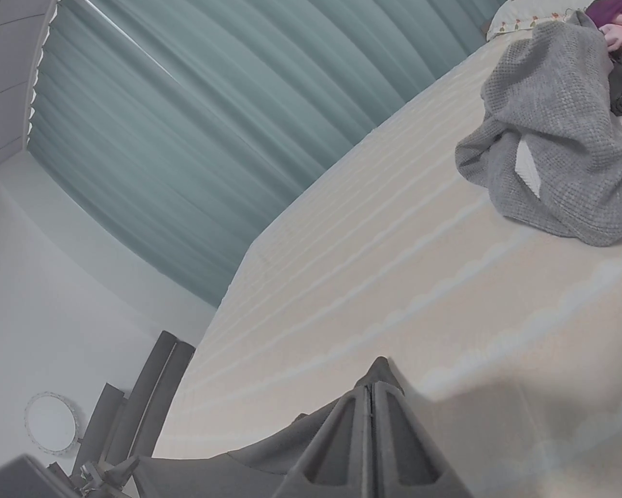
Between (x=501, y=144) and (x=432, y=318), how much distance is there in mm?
193

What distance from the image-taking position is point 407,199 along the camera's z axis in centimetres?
36.0

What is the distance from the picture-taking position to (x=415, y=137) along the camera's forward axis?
51.6 centimetres

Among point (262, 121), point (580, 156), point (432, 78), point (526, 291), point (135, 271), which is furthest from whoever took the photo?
point (135, 271)

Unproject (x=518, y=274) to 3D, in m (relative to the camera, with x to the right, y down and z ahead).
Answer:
(0.154, 0.018, 0.147)

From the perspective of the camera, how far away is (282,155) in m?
1.435

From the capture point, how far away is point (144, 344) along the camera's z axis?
1.946m

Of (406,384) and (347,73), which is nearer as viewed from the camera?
(406,384)

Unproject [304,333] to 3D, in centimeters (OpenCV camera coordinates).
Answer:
(-1.2, 12.1, 35.5)

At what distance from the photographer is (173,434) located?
572mm

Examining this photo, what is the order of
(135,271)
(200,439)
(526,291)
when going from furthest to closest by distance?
(135,271) > (200,439) > (526,291)

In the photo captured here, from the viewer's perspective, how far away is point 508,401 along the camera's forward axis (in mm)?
103

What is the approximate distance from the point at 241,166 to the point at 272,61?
635 millimetres

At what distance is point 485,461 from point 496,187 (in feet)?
0.706

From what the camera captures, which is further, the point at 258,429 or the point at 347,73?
the point at 347,73

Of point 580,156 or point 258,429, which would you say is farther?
point 258,429

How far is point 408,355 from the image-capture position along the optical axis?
0.189 m

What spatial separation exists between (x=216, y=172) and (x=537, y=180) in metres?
1.707

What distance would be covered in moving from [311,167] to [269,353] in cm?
122.6

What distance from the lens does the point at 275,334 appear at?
430 mm

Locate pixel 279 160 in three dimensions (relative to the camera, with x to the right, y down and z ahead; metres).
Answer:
(-0.197, -0.516, 1.457)

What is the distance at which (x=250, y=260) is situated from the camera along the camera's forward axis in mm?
1192

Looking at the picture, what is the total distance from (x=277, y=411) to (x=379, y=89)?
136.1 cm
